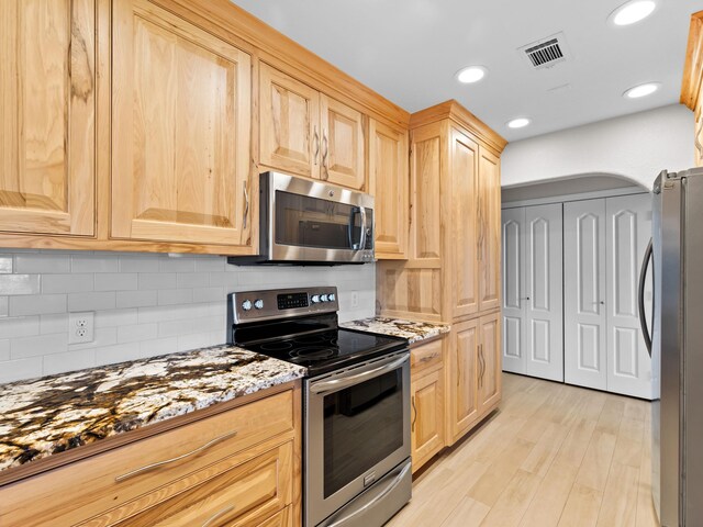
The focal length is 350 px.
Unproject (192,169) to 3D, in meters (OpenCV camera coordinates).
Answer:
(-0.63, -0.37, 1.41)

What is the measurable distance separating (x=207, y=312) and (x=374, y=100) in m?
1.60

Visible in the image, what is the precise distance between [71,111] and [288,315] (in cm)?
130

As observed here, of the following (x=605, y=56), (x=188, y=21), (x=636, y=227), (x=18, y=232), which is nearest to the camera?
(x=18, y=232)

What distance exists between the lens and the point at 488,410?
2.87 m

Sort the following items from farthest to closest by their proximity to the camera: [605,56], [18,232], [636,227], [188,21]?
[636,227] > [605,56] > [188,21] > [18,232]

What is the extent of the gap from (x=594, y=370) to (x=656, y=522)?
2073 millimetres

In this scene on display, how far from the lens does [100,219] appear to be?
1174 millimetres

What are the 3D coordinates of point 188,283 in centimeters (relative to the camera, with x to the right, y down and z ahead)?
(-77, 10, 167)

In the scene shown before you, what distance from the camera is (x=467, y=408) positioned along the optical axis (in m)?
2.58

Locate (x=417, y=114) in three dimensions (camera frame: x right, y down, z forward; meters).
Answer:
(0.47, -1.05, 2.50)

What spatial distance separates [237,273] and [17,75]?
3.59ft

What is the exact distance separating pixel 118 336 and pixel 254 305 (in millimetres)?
616

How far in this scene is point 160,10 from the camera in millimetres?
1324

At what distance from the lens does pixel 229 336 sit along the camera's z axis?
1799 mm

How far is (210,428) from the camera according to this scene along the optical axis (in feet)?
3.74

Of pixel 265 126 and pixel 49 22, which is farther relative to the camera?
pixel 265 126

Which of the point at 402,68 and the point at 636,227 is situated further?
the point at 636,227

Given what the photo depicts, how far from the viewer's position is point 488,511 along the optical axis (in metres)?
1.90

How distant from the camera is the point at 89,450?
0.91 metres

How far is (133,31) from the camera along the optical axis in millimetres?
1253

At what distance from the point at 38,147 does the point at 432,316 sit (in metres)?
2.15

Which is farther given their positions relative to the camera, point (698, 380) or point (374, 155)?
point (374, 155)
